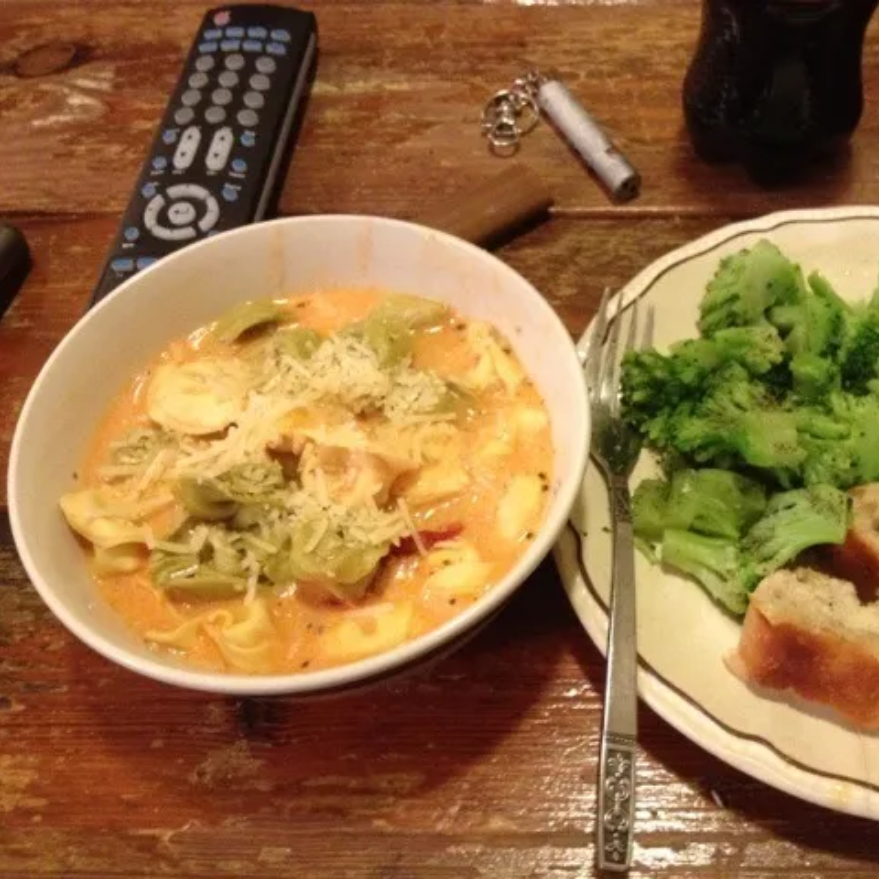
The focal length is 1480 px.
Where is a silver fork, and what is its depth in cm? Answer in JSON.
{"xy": [623, 592], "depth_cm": 44.0}
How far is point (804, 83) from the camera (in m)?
0.55
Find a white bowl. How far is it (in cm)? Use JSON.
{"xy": [206, 299], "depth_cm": 47.6}
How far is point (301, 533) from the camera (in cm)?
42.0
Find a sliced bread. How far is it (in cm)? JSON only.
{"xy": [854, 652], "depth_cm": 42.6}
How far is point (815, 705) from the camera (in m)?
0.43
